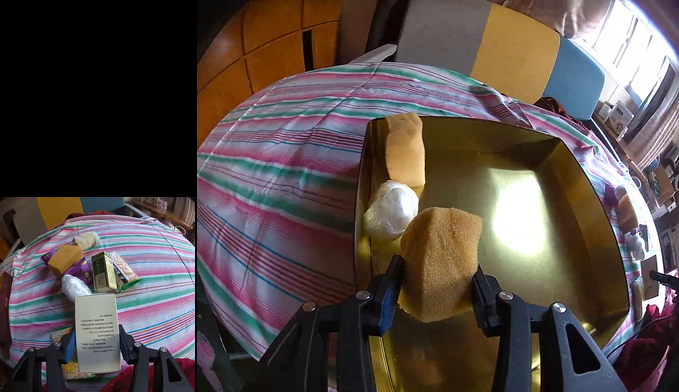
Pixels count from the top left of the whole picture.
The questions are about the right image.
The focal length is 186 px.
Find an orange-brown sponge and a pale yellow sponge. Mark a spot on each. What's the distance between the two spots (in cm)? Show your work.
Orange-brown sponge: at (443, 259), depth ≈ 9.6 cm
Pale yellow sponge: at (405, 151), depth ≈ 14.3 cm
Difference in the image plane ≈ 7.9 cm
Depth difference = 14.3 − 9.6 = 4.7 cm
Straight-line distance = √(difference in the image plane² + depth difference²) = √(7.9² + 4.7²) = 9.2 cm
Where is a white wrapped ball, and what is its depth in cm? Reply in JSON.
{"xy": [391, 211], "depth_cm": 12.8}
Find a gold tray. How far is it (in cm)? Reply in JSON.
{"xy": [574, 169], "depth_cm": 20.7}
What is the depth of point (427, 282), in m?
0.091
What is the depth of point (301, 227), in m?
0.150
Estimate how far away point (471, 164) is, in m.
0.225
